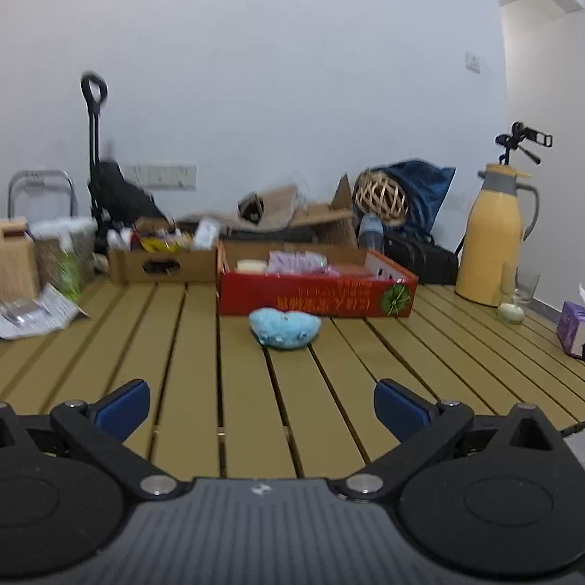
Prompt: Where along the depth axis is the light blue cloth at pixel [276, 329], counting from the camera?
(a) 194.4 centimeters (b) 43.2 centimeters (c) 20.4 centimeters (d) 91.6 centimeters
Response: (b)

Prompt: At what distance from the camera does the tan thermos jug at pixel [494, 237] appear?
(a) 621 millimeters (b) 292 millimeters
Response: (a)

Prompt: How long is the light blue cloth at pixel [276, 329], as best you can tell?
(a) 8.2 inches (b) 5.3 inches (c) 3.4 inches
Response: (c)

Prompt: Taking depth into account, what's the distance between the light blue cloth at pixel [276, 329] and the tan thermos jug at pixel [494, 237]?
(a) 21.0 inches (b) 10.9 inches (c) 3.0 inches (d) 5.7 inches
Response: (a)

